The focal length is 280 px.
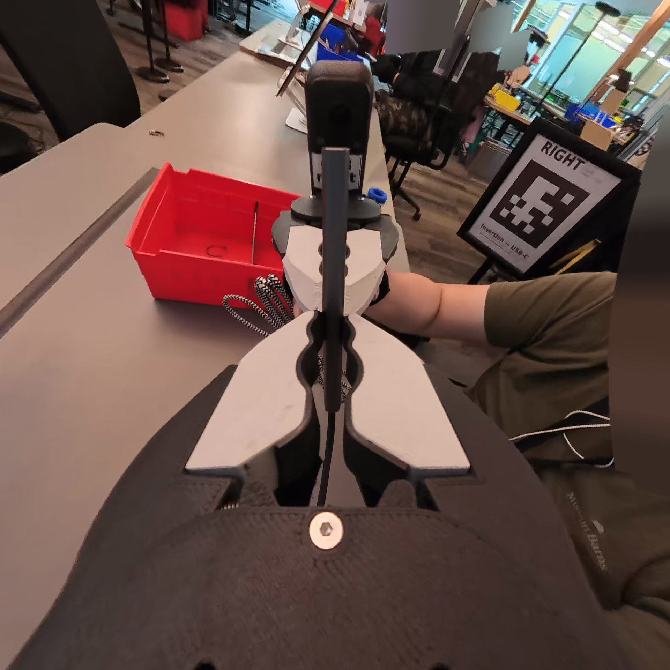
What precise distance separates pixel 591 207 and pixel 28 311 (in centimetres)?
102.1

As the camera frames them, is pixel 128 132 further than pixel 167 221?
Yes

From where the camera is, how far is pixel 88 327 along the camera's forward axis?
36.0 cm

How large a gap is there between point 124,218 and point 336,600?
0.624 m

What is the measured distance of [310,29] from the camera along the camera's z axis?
9.944 feet

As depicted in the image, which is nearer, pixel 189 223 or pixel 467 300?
pixel 467 300

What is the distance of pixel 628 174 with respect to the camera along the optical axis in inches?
22.18

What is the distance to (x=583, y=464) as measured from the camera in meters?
0.327

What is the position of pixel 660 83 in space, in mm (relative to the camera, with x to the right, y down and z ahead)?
(5038, -3894, 4347)

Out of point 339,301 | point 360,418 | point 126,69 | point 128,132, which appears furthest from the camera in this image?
point 126,69

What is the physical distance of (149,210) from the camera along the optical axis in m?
0.382

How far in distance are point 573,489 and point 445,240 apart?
2.406m

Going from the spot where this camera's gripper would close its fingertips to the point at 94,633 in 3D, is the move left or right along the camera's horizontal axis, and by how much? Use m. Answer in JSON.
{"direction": "left", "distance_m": 0.033}

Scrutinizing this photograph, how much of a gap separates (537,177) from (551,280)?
437 mm

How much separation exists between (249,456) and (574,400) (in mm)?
433

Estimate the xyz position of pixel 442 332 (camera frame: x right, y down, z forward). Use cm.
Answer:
(19.3, -0.5, 50.5)

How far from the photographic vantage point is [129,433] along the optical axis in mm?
307

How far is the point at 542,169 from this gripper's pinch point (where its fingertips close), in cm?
79.8

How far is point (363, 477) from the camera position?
74 mm

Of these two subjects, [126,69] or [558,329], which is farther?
[126,69]

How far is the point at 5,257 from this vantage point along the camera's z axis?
1.247 ft

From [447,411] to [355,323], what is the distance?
5.2 cm

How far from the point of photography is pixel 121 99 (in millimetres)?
867

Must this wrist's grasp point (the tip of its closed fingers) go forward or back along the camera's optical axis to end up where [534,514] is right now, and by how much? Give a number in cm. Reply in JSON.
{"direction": "back", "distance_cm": 8.8}

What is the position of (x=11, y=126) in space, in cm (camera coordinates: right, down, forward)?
(-168.2, -108.5, 146.1)

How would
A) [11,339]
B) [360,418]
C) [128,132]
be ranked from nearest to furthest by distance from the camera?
[360,418]
[11,339]
[128,132]

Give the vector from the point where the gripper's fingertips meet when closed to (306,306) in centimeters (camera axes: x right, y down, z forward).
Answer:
(-1.5, -0.6, 1.0)
